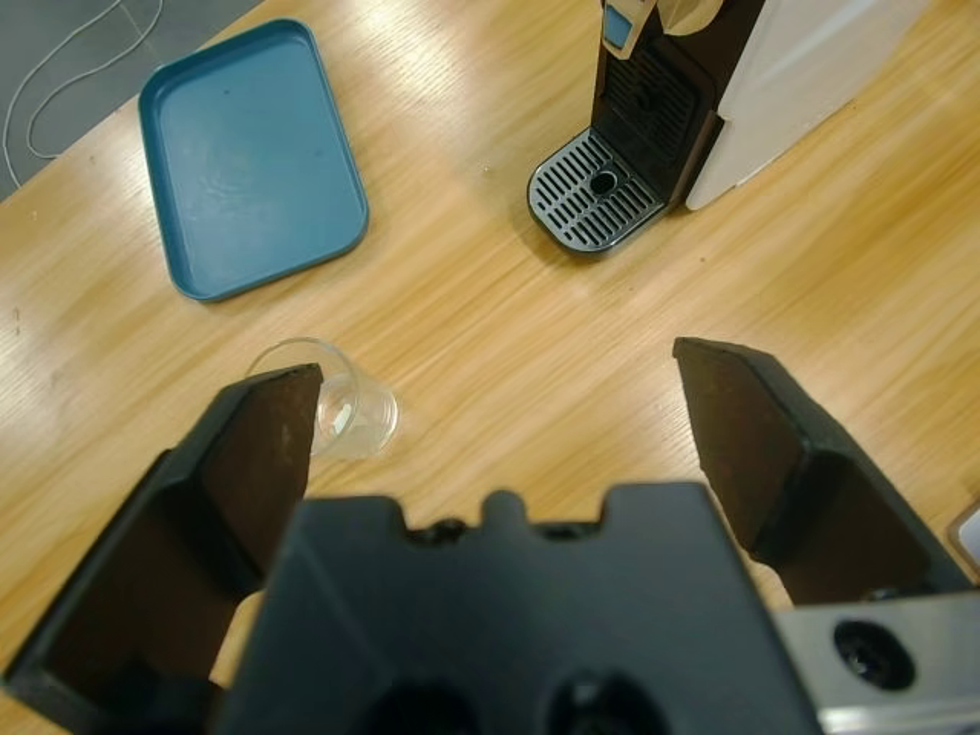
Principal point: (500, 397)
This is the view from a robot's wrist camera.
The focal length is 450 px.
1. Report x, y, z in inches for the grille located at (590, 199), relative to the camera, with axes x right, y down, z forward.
(2.6, -5.6, 12.9)
